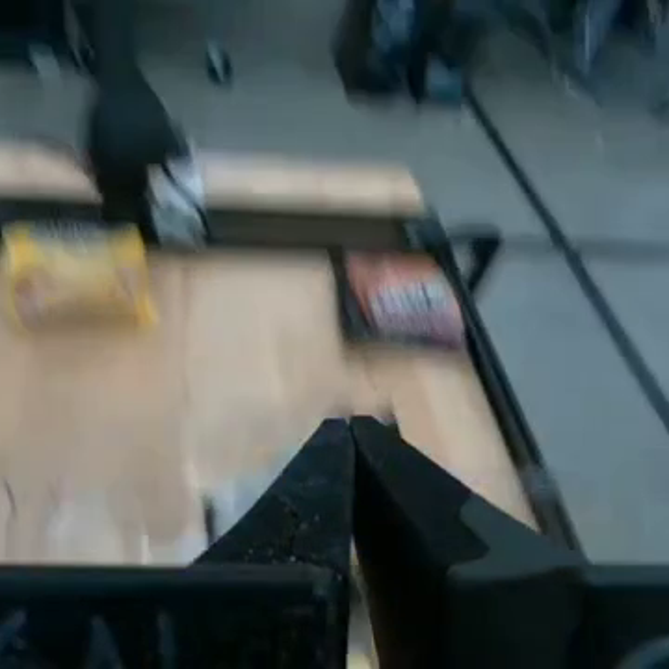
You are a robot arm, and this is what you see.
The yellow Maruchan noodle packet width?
5.4 in
